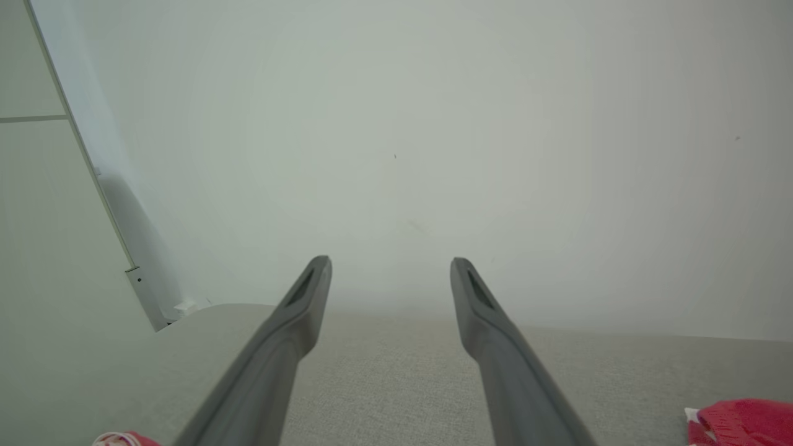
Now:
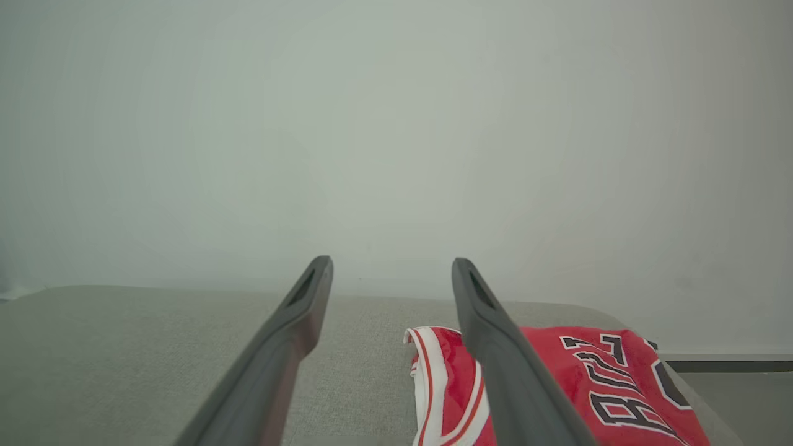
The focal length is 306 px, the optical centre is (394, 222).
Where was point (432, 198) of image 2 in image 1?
[569, 207]
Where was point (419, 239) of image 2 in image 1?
[552, 255]
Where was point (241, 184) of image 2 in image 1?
[356, 201]
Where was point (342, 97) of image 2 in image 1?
[457, 100]
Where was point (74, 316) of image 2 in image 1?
[220, 330]
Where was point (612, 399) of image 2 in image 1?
out of view
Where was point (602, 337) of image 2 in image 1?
out of view
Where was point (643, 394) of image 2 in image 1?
out of view
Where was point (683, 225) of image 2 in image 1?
out of view
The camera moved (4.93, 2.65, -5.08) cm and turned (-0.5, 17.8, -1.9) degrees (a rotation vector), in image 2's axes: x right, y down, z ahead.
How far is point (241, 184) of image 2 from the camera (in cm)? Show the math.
Match in image 1: (356, 201)
Lens distortion: small
Without the rotation = (356, 201) rotated by (0.5, -17.8, 1.9) degrees = (253, 193)
Disparity in x = 253 - 241 = 12 px
Pixels from centre = 253 - 394 = -141 px
Depth = (focal length · move right - pixels from centre · move ahead) / disparity = (306 · 4.93 - (-141) · (-5.08)) / 12 = (1508.58 - 716.28) / 12 = 792.3 / 12 = 66.0 cm
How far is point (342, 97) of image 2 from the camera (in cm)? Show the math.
Match in image 1: (457, 100)
Lens distortion: small
Without the rotation = (457, 100) rotated by (0.5, -17.8, 1.9) degrees = (365, 100)
Disparity in x = 365 - 342 = 23 px
Pixels from centre = 365 - 394 = -29 px
Depth = (focal length · move right - pixels from centre · move ahead) / disparity = (306 · 4.93 - (-29) · (-5.08)) / 23 = (1508.58 - 147.32) / 23 = 1361.26 / 23 = 59.2 cm
